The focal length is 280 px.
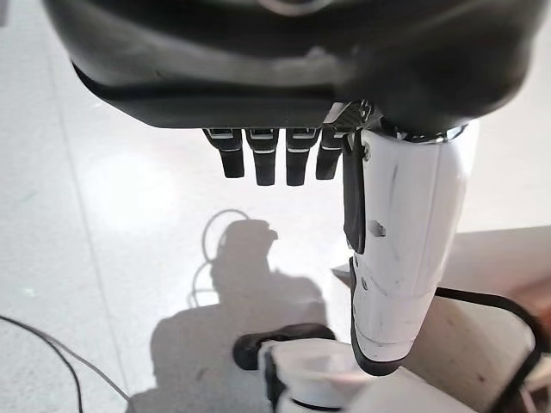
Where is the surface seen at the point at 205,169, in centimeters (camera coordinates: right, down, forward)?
(-15.9, -6.5, 57.0)

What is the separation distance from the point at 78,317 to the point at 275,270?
1.112 ft

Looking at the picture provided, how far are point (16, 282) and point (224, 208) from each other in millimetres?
365

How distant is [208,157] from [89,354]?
0.398 meters

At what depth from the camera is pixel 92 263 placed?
489mm

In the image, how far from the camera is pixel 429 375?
1.717 ft

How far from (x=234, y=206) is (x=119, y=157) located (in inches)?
9.68

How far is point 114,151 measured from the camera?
21.67 inches

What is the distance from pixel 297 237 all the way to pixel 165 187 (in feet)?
0.908

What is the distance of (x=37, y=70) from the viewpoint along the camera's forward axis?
1.893ft

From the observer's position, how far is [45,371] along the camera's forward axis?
0.439 m

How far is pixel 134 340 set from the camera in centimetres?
46.8

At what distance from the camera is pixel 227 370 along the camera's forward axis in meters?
0.476

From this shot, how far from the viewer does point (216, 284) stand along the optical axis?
51.0 centimetres

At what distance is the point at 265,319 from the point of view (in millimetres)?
507

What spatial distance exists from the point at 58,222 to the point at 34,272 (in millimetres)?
90

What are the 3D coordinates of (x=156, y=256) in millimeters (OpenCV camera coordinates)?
(-231, 100, 507)

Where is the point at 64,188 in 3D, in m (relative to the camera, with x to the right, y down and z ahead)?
(-0.407, -0.024, 0.518)
